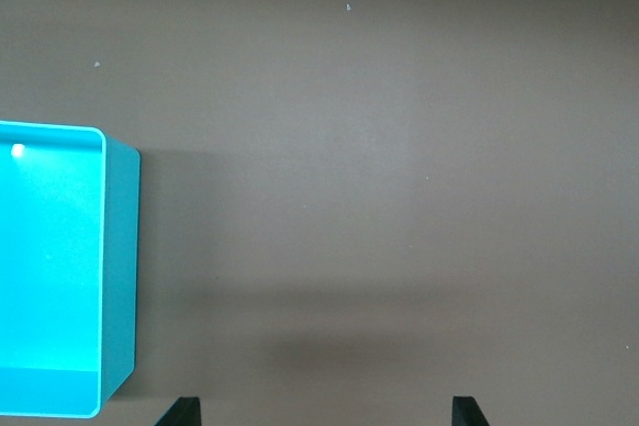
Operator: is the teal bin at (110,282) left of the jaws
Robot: yep
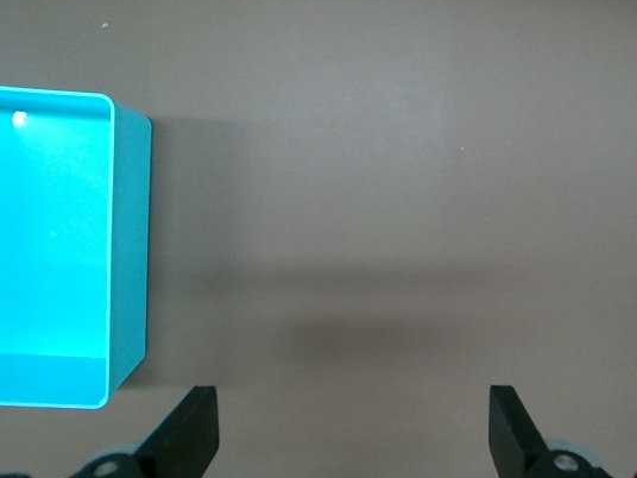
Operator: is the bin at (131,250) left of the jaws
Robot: yep
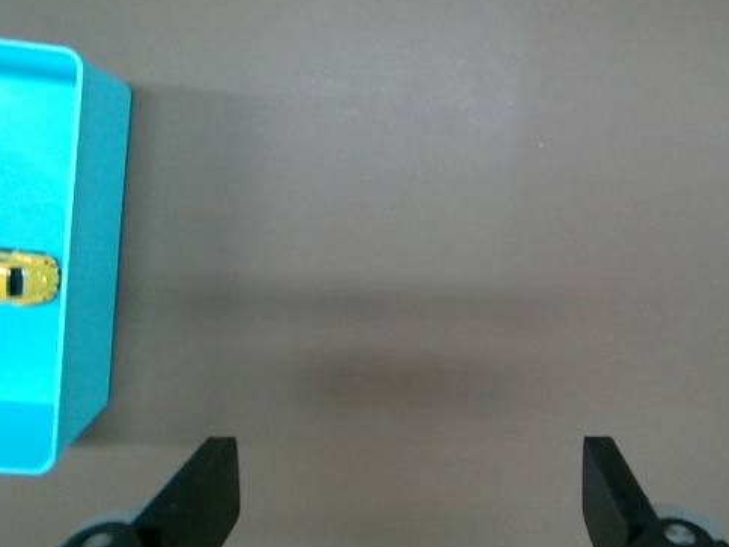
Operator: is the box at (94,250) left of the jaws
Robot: yep
